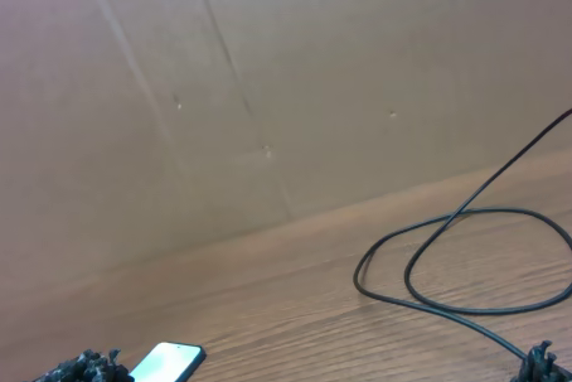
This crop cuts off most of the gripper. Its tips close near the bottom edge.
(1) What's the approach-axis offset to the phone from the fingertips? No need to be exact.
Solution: 9 in
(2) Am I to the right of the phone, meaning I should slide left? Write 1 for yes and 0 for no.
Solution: 1
